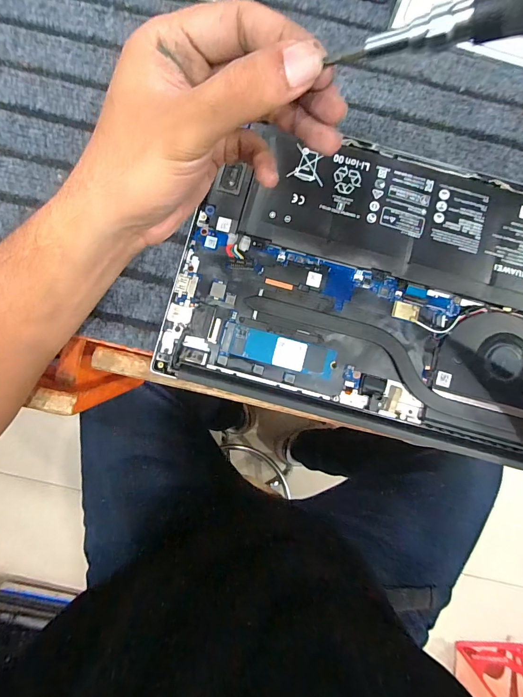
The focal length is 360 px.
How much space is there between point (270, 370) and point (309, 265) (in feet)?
0.271

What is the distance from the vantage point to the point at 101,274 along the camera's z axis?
201 mm

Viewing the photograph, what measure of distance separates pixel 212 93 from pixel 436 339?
226 millimetres

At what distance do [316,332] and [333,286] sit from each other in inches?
1.43

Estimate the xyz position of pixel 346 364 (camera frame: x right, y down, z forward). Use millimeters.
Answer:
(62, 9, 270)

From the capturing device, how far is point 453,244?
0.268 metres

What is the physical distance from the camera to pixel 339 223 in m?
0.263

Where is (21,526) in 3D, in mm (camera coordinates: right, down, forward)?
(-619, 447, 976)

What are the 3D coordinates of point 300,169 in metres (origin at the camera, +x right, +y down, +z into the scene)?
(0.029, -0.137, 0.259)

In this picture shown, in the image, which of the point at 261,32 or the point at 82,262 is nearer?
the point at 261,32

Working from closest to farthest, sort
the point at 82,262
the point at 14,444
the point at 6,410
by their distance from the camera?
the point at 82,262 → the point at 6,410 → the point at 14,444

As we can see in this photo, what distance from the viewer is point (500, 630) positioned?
3.762 feet

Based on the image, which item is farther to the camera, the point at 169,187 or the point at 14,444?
the point at 14,444

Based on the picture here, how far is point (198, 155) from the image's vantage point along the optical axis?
148 millimetres

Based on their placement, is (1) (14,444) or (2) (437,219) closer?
(2) (437,219)

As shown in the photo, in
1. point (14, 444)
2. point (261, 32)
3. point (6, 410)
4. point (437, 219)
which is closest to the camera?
point (261, 32)

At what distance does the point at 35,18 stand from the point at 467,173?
1.209 ft

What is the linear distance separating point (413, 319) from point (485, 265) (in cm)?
7.0

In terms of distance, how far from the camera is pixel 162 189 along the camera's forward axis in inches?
6.10

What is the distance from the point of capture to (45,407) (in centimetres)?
27.5

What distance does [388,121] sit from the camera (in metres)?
0.278

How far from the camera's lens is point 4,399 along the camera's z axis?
0.746 ft

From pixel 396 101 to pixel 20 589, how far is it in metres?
1.313
